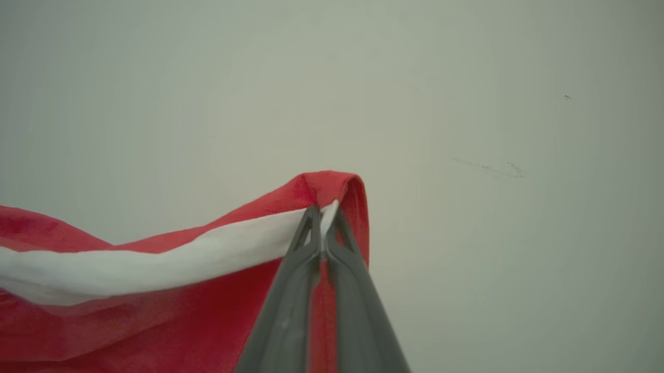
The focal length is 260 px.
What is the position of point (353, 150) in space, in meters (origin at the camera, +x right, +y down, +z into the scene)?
(0.031, -0.048, 0.356)

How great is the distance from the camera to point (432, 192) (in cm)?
33.6

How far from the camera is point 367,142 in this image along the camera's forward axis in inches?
13.93

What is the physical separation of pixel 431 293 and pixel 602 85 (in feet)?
1.198

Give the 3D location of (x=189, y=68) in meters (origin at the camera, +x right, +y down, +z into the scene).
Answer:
(-0.258, -0.212, 0.454)

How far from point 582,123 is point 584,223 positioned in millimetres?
129

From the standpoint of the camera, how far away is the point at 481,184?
12.89 inches

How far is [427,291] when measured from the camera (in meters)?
0.329

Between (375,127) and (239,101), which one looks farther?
(239,101)

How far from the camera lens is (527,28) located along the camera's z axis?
1.099 feet

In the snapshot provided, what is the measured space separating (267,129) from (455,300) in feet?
1.230

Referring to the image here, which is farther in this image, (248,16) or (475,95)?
(248,16)

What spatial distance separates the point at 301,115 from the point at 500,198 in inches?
11.96

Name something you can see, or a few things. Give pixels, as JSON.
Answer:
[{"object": "garment", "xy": [155, 306]}]

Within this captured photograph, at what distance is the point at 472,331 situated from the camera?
0.317 meters

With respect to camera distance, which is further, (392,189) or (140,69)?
(140,69)

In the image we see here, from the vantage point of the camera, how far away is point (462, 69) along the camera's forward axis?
341 mm

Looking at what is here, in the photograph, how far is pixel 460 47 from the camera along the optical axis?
34.8 cm
